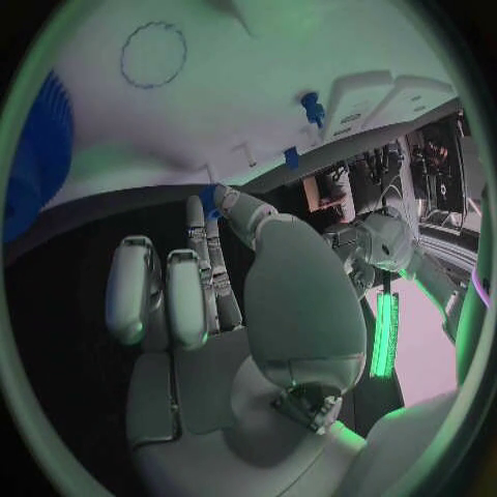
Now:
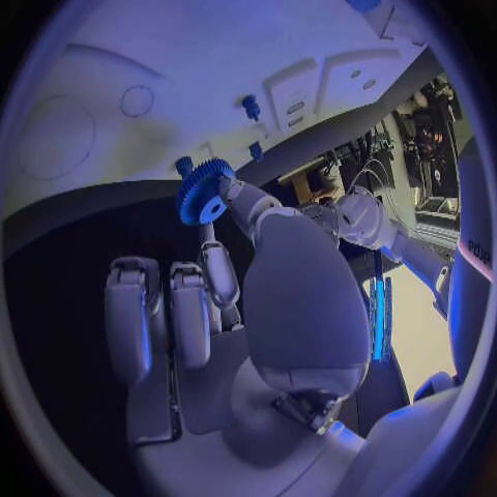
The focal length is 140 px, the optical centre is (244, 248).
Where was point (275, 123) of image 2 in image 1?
[323, 130]
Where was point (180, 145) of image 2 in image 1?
[212, 142]
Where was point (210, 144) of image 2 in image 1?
[247, 145]
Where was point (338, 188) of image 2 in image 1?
[345, 195]
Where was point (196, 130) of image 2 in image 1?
[239, 124]
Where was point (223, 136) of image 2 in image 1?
[266, 136]
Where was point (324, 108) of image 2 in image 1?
[372, 121]
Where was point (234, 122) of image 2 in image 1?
[286, 122]
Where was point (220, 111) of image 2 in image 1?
[278, 102]
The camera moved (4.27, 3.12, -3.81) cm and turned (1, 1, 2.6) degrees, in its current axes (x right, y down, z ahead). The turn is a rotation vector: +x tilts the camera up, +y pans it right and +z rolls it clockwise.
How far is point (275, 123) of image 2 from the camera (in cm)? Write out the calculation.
In image 1: (323, 130)
Lens distortion: too large to triangulate
Depth by eye ≈ 17.8 cm
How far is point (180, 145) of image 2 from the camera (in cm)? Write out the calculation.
In image 1: (212, 142)
Lens distortion: too large to triangulate
Depth by eye ≈ 13.0 cm
